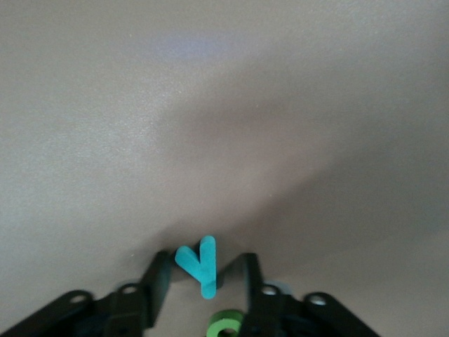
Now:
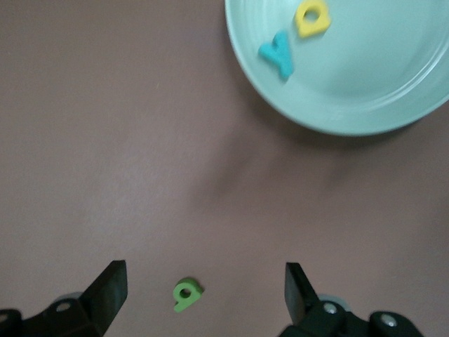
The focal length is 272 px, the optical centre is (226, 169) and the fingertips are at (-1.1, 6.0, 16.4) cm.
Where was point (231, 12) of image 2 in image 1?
out of view
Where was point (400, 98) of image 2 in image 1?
out of view
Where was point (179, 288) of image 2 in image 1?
[216, 328]
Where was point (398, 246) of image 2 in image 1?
out of view
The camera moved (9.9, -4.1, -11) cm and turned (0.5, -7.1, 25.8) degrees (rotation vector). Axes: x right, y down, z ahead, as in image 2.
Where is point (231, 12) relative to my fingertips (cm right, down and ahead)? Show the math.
In image 1: out of view, so can't triangulate
Depth: about 19.6 cm
Right of the camera = (x - centre x) * depth / focal length = (231 - 226) * 19.6 / 272 = 0.4 cm
Down from the camera = (y - centre y) * depth / focal length = (12 - 169) * 19.6 / 272 = -11.3 cm
Offset = (right, down, depth) - fingertips = (0.4, -11.3, 19.6) - (-1.1, 6.0, 16.4) = (1.5, -17.3, 3.2) cm
Between the fingers? no
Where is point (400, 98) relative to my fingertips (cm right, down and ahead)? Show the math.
In image 1: out of view, so can't triangulate
Depth: about 21.6 cm
Right of the camera: about 14.0 cm
Down from the camera: about -5.7 cm
Offset = (right, down, depth) - fingertips = (14.0, -5.7, 21.6) - (-1.1, 6.0, 16.4) = (15.1, -11.7, 5.2) cm
Between the fingers? no
